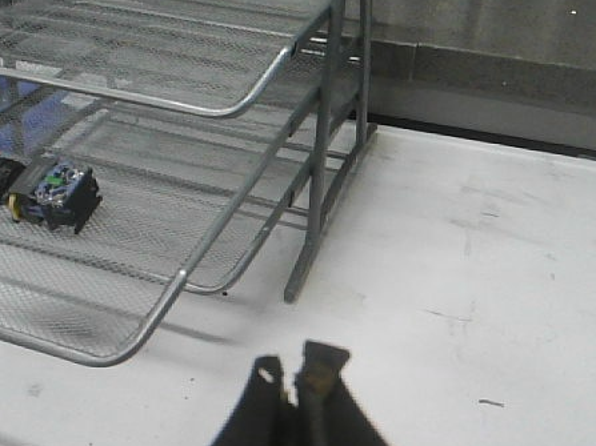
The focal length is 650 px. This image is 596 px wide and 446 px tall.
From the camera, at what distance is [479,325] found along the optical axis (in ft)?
1.564

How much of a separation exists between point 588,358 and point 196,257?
0.287 meters

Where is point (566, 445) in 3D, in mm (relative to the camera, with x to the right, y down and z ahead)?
(160, 133, 399)

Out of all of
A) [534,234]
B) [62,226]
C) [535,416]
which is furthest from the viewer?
[534,234]

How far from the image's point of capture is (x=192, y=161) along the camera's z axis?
0.627 metres

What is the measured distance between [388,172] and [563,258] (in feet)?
0.585

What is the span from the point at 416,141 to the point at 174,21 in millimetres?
294

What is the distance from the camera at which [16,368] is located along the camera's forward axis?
16.75 inches

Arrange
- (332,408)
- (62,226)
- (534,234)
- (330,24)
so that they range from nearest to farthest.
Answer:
1. (332,408)
2. (62,226)
3. (330,24)
4. (534,234)

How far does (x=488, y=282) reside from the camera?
1.690ft

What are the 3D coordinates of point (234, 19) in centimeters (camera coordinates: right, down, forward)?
(-5.0, -16.0, 51.6)

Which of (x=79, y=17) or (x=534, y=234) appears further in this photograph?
(x=534, y=234)

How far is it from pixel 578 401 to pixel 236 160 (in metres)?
0.360

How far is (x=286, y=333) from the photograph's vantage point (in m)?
0.462

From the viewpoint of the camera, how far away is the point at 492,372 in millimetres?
442

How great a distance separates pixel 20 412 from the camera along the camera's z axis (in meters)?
0.398

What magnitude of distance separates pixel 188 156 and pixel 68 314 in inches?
8.64

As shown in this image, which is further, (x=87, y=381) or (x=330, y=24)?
(x=330, y=24)

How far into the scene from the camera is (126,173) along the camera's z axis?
606 mm

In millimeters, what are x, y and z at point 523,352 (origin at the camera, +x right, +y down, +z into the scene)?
(155, 89, 458)

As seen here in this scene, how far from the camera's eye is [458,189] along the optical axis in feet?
2.030

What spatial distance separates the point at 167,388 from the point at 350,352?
123 millimetres
